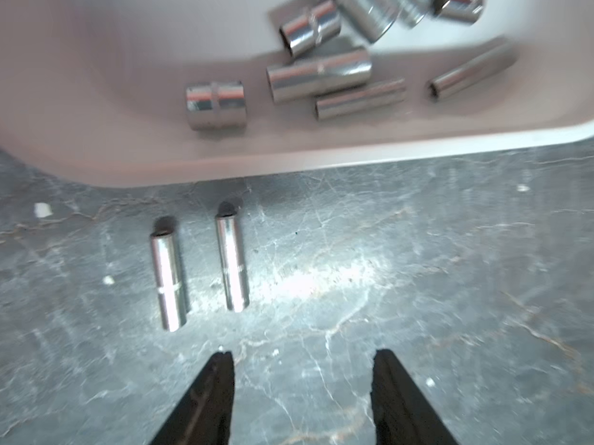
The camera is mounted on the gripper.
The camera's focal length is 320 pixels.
the thin chrome socket at 319,75 end-to-end length - 0.048 meters
